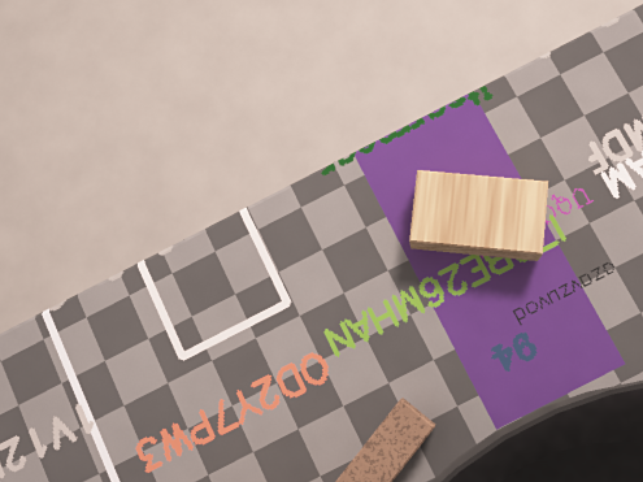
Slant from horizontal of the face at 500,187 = 0°
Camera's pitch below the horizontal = 77°
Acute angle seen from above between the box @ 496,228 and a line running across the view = 7°
